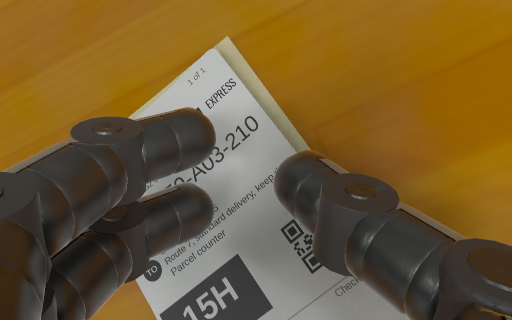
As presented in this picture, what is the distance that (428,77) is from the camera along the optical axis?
0.148 meters

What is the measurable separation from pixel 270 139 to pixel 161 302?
0.070m

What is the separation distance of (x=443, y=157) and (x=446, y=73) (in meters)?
0.028

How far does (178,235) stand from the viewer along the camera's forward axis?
0.120 metres

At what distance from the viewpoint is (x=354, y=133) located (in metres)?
0.152

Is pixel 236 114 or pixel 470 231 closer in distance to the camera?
pixel 470 231

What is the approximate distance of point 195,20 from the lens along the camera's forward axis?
0.589 feet

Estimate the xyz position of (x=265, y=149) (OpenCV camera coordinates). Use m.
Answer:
(0.003, -0.004, 0.158)

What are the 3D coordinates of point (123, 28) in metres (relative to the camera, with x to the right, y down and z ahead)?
(-0.056, -0.056, 0.190)

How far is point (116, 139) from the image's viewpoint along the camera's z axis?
0.321 feet

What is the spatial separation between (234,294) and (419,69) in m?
0.098

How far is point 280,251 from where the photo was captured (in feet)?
0.496

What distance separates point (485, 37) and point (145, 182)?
116 mm

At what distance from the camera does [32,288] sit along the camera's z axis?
63mm

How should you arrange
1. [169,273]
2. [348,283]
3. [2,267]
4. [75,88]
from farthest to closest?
[75,88]
[169,273]
[348,283]
[2,267]

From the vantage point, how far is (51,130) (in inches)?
7.55

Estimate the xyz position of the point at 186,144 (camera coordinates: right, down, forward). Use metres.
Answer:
(-0.017, -0.004, 0.111)

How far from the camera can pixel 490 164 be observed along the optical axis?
0.451 ft

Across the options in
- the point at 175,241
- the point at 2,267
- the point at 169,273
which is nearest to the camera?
the point at 2,267

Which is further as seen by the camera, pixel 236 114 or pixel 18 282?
pixel 236 114

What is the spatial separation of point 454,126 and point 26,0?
0.194 meters

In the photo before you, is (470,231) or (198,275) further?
(198,275)

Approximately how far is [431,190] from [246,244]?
0.208 feet
